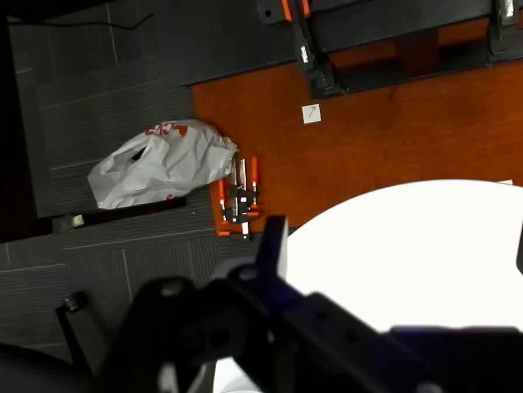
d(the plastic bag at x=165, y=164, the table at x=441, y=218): 0.88 metres
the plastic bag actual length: 0.40 metres
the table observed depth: 0.49 metres
